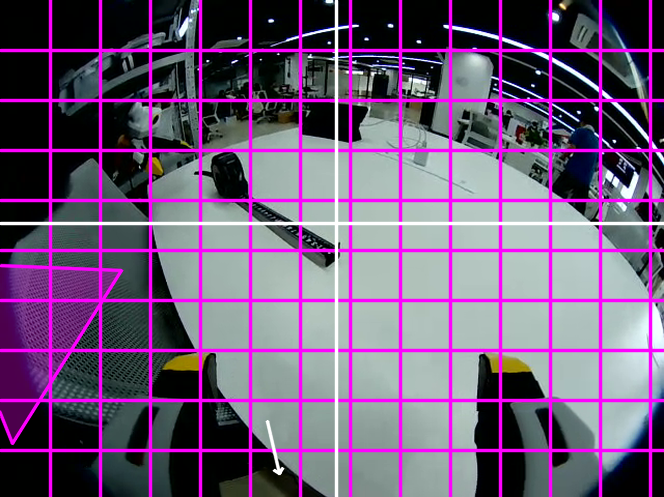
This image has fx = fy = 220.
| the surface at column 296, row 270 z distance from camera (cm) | 26 |
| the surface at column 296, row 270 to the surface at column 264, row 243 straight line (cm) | 7 |
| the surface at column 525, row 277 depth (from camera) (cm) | 26 |
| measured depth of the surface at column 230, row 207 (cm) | 35 |
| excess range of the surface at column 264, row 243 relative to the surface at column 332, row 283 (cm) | 4 |
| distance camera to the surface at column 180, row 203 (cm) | 37 |
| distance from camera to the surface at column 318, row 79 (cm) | 445 |
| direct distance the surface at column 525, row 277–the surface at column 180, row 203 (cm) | 67 |
